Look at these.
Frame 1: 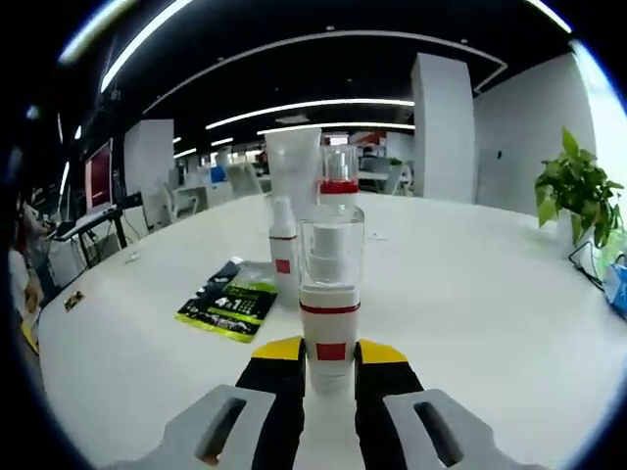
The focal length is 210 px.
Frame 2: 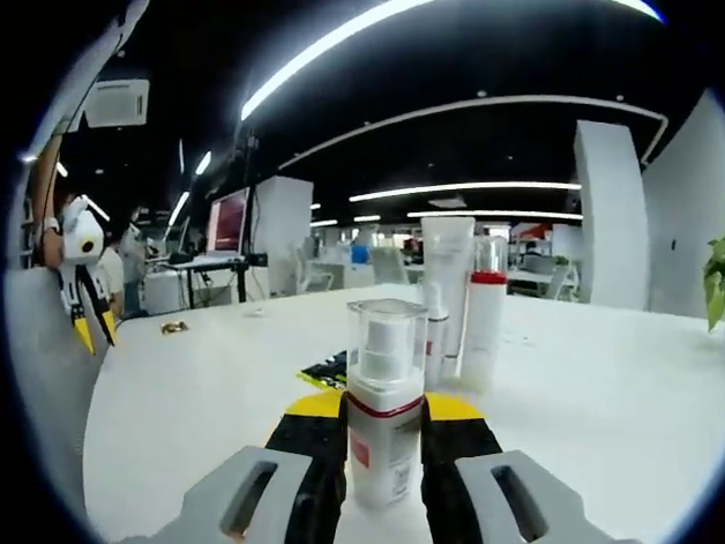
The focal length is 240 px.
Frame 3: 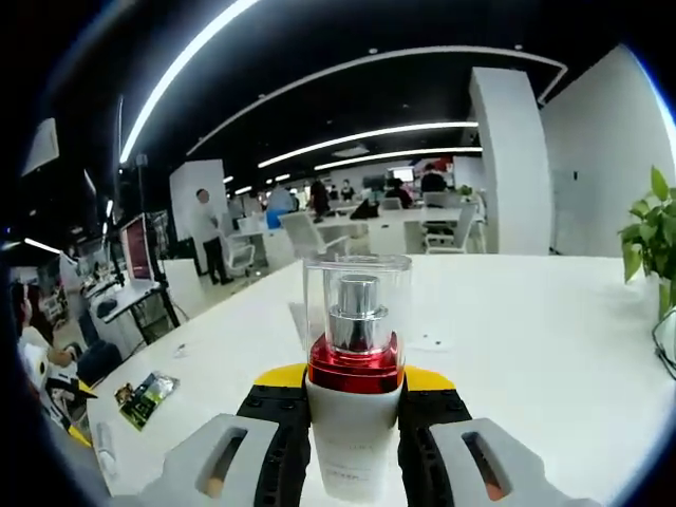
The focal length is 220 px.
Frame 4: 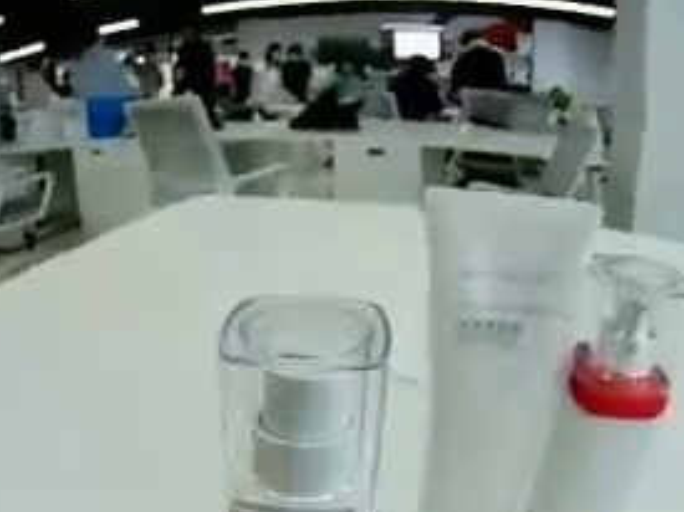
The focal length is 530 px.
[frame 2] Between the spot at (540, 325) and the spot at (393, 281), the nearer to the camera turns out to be the spot at (540, 325).
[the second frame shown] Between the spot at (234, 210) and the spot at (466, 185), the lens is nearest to the spot at (234, 210).
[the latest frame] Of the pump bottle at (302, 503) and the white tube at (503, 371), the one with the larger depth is the white tube.
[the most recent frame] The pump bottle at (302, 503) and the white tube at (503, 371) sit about 106 mm from each other.
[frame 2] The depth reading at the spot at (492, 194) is 4650 mm.
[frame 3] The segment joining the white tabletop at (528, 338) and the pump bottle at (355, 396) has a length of 420 mm.
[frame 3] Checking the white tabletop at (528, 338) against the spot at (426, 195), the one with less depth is the white tabletop at (528, 338).
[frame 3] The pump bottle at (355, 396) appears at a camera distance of 72 mm.
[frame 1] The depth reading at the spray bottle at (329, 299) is 89 mm.
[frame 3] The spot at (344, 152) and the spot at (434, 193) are 2396 mm apart.
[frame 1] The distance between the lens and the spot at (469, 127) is 1839 mm.
